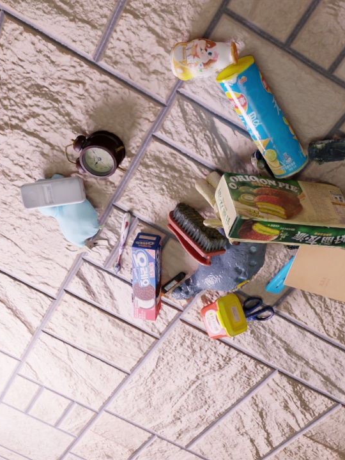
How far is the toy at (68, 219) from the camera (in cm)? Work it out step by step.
Edge pixels: (45, 207), (83, 247)
Physical span parallel to the image plane: about 11.8 cm
Span in pixels = sqrt((83 - 45)^2 + (247 - 207)^2) = 55 px
Focal length: about 590 px
Distance = focal length * physical span / span in pixels = 590 * 11.8 / 55 = 126.6 cm
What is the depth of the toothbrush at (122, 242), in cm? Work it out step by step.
Edge pixels: (128, 212), (117, 273)
Physical span parallel to the image plane: about 13.9 cm
Span in pixels = sqrt((128 - 117)^2 + (273 - 212)^2) = 62 px
Distance = focal length * physical span / span in pixels = 590 * 13.9 / 62 = 132.3 cm
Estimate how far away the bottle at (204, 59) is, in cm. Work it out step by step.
Edge pixels: (171, 63), (237, 51)
Physical span parallel to the image plane: about 11.3 cm
Span in pixels = sqrt((237 - 171)^2 + (63 - 51)^2) = 67 px
Distance = focal length * physical span / span in pixels = 590 * 11.3 / 67 = 99.5 cm
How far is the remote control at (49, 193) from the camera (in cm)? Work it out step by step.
Edge pixels: (21, 196), (84, 188)
Physical span parallel to the image plane: about 13.2 cm
Span in pixels = sqrt((84 - 21)^2 + (196 - 188)^2) = 64 px
Distance = focal length * physical span / span in pixels = 590 * 13.2 / 64 = 121.7 cm
